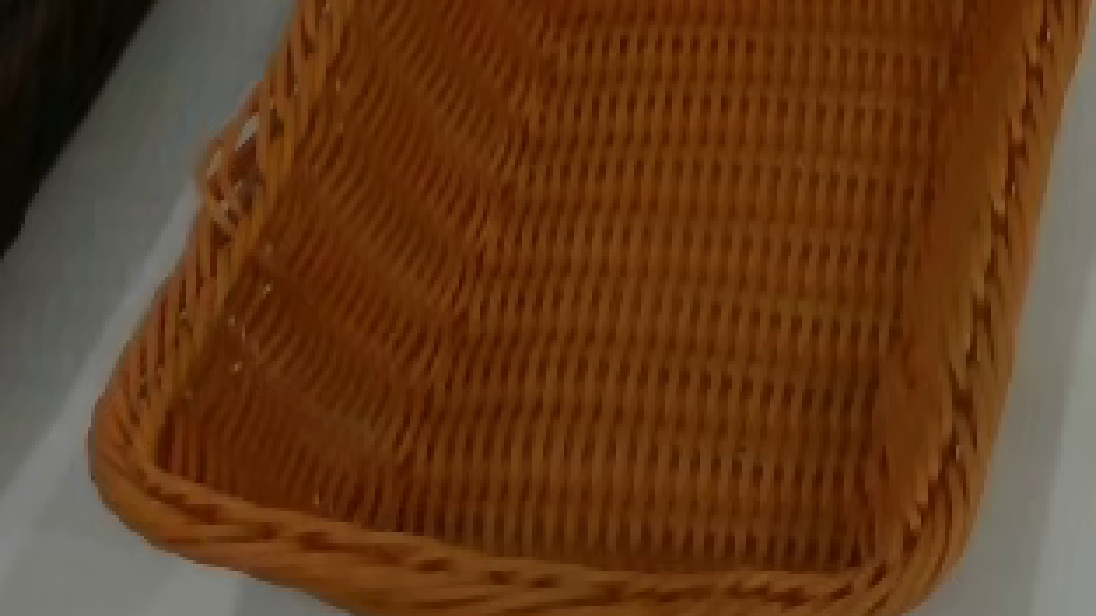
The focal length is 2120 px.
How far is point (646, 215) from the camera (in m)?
0.57
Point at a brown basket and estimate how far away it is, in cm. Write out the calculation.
Position in the image: (586, 313)
Opposite edges: (278, 57), (1034, 222)
Size in the image = sqrt((1034 - 278)^2 + (222 - 57)^2) = 774 px
Real size ≈ 18.9 cm
Distance from the camera = focal length * real size / size in the image = 2120 * 18.9 / 774 = 51.8 cm
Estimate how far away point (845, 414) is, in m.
0.53
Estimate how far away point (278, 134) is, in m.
0.51
